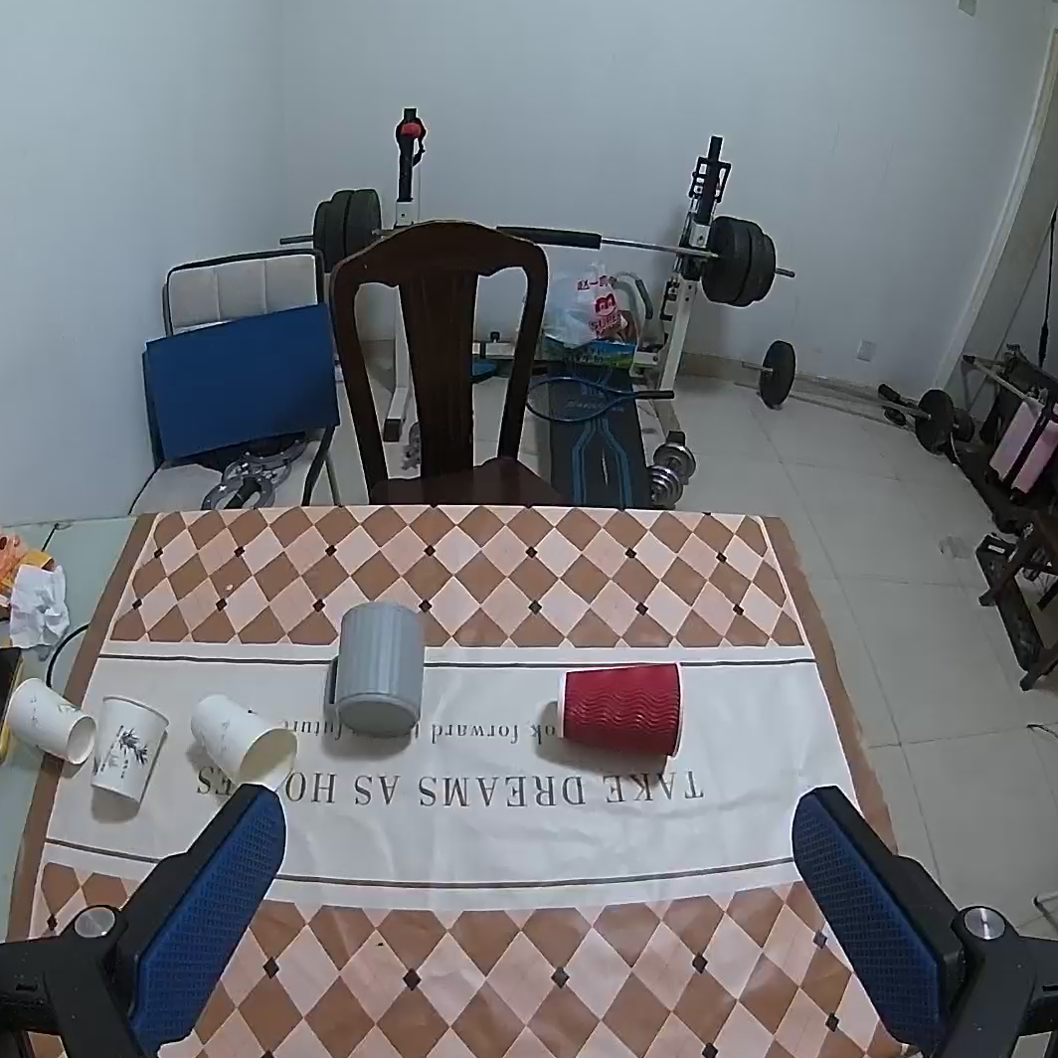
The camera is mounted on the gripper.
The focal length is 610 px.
- Looking at this photo's reflection in a mirror, which side of the picture is the white paper cup @ (x=130, y=728) on, left or right? Format: JSON
- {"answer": "right"}
- A tool is carried from the red paper cup @ (x=627, y=710) straight over to the white paper cup @ (x=130, y=728). Does it head right or left in the picture? Format: JSON
- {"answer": "left"}
